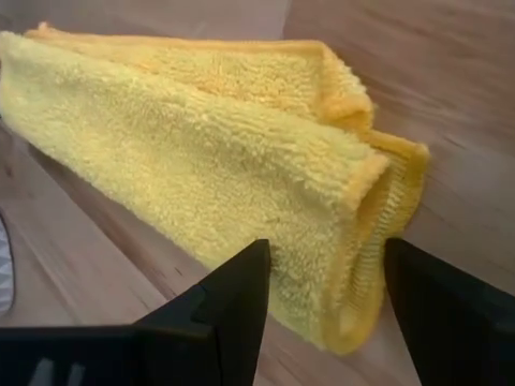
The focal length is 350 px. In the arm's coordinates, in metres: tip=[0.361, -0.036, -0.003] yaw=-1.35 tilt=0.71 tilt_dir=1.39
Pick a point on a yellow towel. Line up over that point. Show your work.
Yellow towel: at (215, 130)
Spot straight below the gripper: (332, 253)
Error right in the picture ≈ -0.042 m
Error up in the picture ≈ 0.039 m
Picture right, in the arm's axes = (cos(yaw), sin(yaw)) = (cos(-1.35), sin(-1.35)) = (0.219, -0.976)
Picture up, in the arm's axes = (-sin(yaw), cos(yaw)) = (0.976, 0.219)
Move = error right × picture right + error up × picture up = -0.042 × (0.219, -0.976) + 0.039 × (0.976, 0.219) = (0.029, 0.050) m
Target = tip + move = (0.361, -0.036) + (0.029, 0.050) = (0.390, 0.014) m
Length of the move = √(0.029² + 0.050²) = 0.058 m
Already lined up (within 0.02 m)? 0.058 ≥ 0.02, so no
